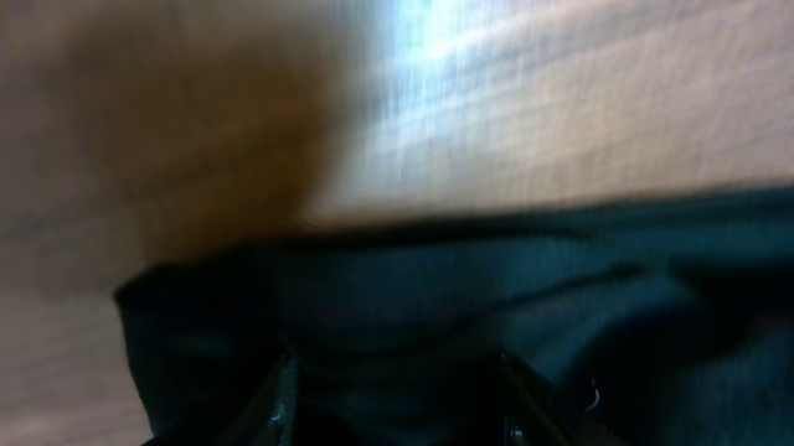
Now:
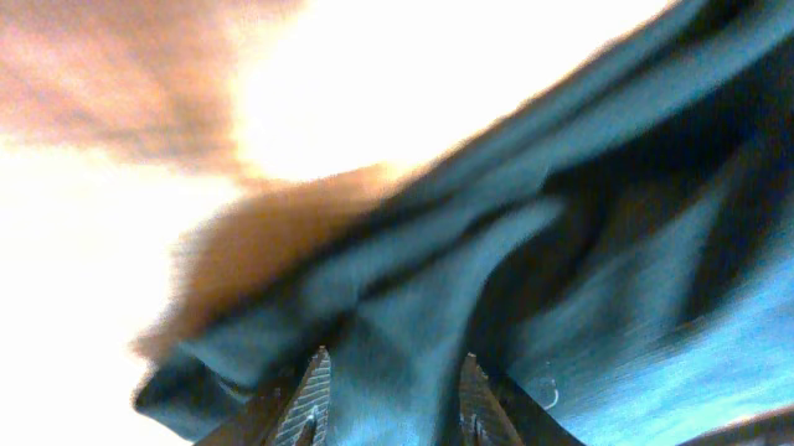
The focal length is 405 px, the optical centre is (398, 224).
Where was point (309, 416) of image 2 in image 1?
on the gripper
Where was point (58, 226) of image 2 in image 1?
out of view
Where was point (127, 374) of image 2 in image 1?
out of view
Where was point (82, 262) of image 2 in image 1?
out of view
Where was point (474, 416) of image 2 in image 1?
on the gripper
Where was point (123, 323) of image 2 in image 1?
out of view
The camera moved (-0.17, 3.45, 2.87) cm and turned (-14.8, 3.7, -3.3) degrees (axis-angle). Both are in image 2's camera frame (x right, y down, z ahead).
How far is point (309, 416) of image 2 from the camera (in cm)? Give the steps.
Match in image 1: it moves with the camera, so can't triangulate
Estimated depth ≈ 7.9 cm
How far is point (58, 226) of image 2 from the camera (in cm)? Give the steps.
Match in image 1: out of view, so can't triangulate
Estimated depth ≈ 9.9 cm
